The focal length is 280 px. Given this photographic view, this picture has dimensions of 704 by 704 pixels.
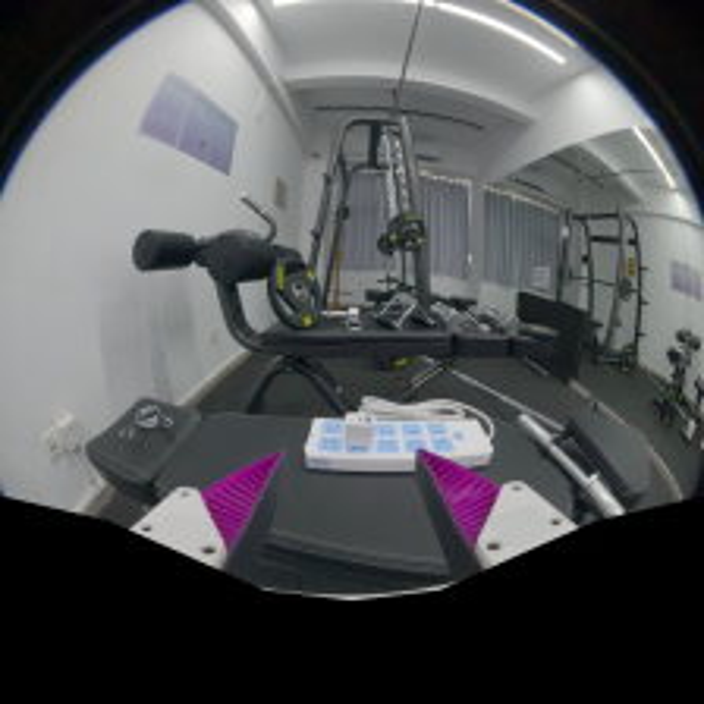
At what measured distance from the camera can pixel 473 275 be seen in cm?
429.1

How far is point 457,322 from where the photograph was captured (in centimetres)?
90.7

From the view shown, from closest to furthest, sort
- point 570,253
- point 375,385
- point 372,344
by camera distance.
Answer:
point 372,344 → point 375,385 → point 570,253

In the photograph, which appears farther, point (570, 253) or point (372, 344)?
point (570, 253)

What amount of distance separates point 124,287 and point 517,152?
4.119 metres

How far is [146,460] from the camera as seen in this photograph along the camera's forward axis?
1.118ft

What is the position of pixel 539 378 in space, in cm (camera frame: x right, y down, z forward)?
(170.3, 25.4, 207.6)

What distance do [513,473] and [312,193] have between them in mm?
4148

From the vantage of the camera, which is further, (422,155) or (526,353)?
(422,155)

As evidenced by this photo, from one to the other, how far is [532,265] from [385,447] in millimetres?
5363

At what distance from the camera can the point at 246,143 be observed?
154.8 centimetres

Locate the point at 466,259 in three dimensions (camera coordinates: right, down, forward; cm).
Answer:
(198.1, -158.5, 428.9)

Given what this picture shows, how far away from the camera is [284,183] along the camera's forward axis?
2649mm

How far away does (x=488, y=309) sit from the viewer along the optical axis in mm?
1115

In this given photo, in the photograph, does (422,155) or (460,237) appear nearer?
(422,155)

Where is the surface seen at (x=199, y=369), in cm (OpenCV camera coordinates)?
(-93.2, 11.2, 149.6)

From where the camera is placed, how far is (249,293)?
216.1 cm

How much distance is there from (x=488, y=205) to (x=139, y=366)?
5226mm

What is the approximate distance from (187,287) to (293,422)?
122.0 centimetres

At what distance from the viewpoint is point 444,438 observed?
0.416 metres

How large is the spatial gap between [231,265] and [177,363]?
3.002 ft

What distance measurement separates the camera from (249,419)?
0.504m

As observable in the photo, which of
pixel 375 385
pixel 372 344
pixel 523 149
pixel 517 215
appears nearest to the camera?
pixel 372 344
